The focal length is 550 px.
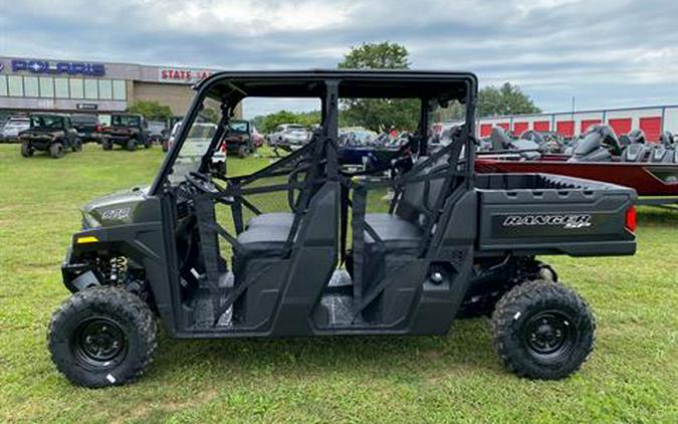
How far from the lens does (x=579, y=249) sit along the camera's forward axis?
3332 millimetres

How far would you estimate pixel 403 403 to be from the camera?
3.12m

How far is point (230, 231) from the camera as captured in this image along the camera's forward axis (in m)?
3.51

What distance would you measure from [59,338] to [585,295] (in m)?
4.25

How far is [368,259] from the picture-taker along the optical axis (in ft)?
11.1

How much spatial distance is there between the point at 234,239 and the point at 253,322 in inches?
19.8

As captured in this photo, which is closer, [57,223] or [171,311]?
[171,311]

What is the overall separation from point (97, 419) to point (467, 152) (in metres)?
2.50

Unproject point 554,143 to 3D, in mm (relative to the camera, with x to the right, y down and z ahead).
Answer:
(6543, -2085, 16781)

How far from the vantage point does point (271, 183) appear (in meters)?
3.71

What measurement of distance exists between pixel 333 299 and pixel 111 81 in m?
69.9

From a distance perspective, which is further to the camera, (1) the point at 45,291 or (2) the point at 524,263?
(1) the point at 45,291

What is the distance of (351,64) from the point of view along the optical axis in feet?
124

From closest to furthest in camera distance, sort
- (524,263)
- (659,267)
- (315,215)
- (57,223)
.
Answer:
(315,215), (524,263), (659,267), (57,223)

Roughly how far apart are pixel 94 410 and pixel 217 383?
2.23ft

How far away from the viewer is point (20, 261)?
19.8 feet

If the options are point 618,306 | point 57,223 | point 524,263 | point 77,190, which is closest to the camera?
point 524,263

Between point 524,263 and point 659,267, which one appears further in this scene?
point 659,267

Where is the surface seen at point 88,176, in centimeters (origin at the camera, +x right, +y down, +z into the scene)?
(-738, -105, 1634)

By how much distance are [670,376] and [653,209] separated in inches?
318

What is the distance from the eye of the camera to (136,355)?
10.6 ft

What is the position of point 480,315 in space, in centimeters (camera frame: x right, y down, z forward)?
(102, 75, 397)

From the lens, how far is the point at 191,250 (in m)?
3.66
